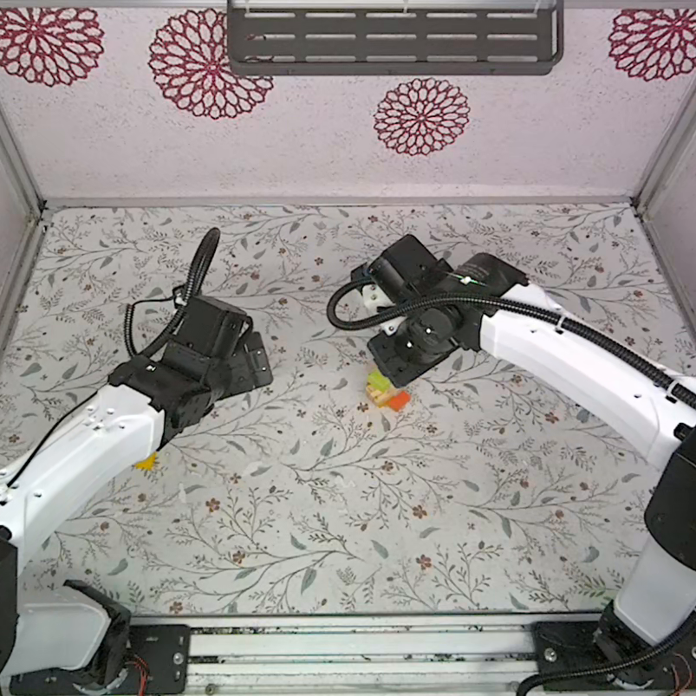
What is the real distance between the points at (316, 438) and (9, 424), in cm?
45.5
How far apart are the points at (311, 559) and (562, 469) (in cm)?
37.3
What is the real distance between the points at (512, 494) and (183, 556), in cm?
44.9
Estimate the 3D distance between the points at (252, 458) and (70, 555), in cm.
26.2
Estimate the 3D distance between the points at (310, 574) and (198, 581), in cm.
14.2
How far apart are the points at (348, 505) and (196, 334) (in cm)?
37.4
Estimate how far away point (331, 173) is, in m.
1.250
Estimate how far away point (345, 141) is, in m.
1.195
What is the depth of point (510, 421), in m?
0.955
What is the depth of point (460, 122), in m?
1.161
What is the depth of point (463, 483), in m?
0.897
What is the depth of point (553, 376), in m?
0.543
